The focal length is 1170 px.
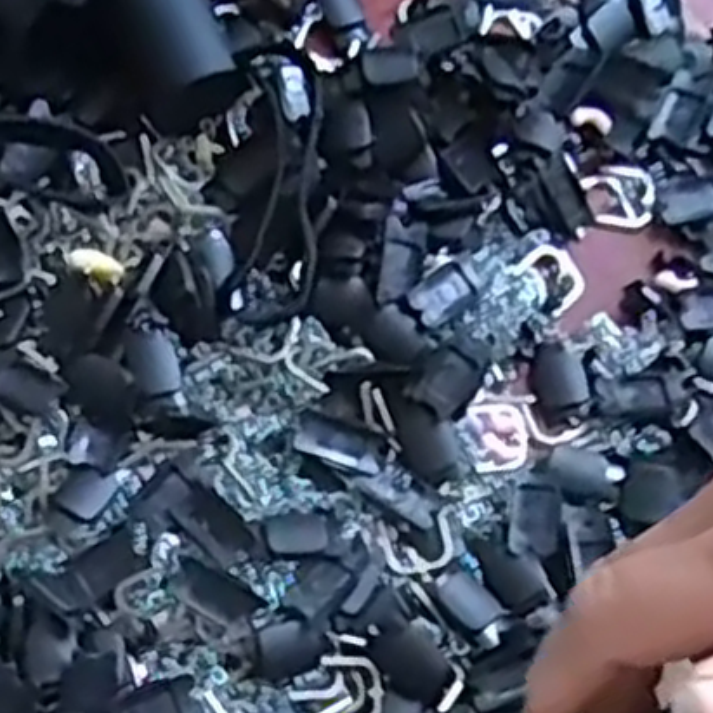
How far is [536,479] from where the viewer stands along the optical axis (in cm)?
32.4

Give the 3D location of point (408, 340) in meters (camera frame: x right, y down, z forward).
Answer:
(0.014, -0.004, 0.327)

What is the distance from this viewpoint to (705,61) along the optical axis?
14.83 inches

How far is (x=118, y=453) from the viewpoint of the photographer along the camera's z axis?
315 millimetres

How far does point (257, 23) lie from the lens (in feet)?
1.196

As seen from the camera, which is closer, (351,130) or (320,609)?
(320,609)

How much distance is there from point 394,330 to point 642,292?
7.6cm

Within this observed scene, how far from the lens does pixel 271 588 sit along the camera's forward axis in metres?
0.302

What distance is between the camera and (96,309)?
12.51 inches

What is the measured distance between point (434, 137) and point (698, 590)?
17.4 cm

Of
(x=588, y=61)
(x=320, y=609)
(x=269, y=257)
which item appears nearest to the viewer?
(x=320, y=609)

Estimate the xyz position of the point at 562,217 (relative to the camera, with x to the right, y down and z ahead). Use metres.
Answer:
(0.058, -0.038, 0.353)

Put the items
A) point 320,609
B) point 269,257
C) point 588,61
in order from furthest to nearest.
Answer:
point 588,61, point 269,257, point 320,609

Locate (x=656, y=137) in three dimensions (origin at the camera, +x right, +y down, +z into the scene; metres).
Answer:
(0.086, -0.062, 0.365)

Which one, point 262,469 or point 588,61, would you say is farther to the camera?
point 588,61

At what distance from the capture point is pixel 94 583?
30.2 centimetres

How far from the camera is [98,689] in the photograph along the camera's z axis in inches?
11.32

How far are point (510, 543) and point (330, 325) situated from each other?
78 mm

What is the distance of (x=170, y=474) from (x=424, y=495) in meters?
0.069

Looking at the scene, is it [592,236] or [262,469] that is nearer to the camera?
[262,469]

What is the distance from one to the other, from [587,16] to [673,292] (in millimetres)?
92

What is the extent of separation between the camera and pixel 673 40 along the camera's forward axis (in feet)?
1.243

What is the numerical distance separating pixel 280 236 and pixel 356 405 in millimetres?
52
